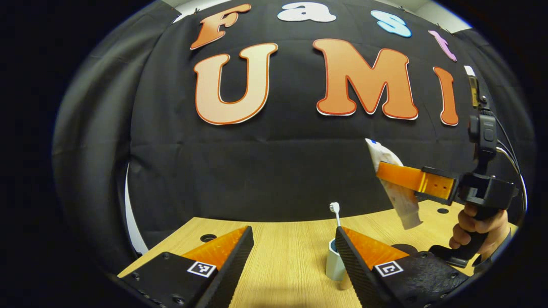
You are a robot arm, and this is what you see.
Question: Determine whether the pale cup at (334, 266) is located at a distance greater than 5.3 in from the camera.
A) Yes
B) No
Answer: A

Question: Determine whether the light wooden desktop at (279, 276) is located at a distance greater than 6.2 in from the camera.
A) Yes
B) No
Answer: A

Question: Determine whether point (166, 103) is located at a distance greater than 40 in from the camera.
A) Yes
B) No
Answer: B

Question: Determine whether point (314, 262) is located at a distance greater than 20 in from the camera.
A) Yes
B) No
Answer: B

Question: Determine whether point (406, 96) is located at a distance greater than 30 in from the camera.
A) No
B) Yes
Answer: A

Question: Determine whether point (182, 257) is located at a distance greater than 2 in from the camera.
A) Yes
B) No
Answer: A

